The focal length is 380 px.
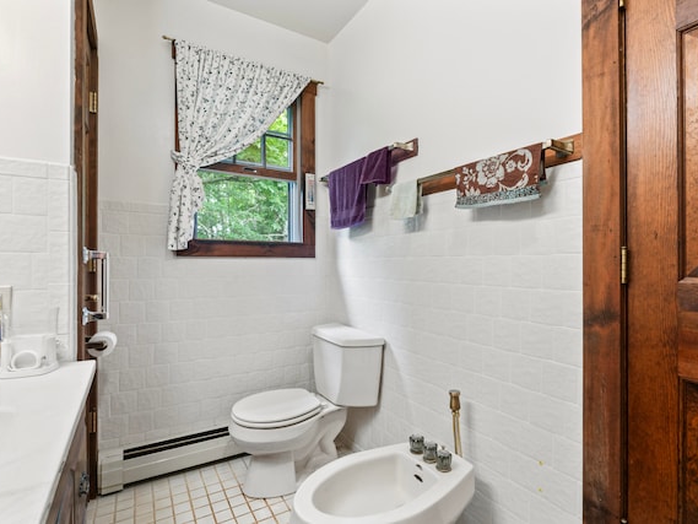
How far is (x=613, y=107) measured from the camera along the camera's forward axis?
42.9 inches

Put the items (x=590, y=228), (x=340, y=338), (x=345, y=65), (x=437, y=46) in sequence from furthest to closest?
(x=345, y=65)
(x=340, y=338)
(x=437, y=46)
(x=590, y=228)

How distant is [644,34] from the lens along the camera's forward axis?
41.2 inches

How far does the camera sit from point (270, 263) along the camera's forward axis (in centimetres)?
243

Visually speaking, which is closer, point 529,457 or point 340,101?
point 529,457

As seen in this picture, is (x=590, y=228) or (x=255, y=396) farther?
(x=255, y=396)

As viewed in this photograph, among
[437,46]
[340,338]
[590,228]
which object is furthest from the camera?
[340,338]

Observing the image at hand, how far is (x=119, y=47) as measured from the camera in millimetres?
2032

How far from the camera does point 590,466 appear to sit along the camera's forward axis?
1.14m

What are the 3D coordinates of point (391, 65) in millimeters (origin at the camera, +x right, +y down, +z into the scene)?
(229, -1045, 2026)

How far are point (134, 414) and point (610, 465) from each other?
7.04 ft

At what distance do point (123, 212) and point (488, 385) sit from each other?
6.47 ft

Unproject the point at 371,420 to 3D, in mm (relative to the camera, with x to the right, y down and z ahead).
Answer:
(126, 899, 2165)

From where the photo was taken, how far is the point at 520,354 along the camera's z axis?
137cm

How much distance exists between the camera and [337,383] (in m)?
2.04

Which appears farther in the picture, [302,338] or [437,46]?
[302,338]

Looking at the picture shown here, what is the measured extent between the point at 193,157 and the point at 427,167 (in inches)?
51.8

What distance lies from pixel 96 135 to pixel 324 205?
1310 mm

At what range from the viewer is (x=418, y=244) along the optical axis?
1.84m

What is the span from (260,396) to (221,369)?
34cm

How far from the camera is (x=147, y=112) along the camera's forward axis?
2.10 m

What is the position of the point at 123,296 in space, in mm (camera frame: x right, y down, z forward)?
(-1190, 181, 2030)

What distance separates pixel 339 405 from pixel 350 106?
1.79 meters
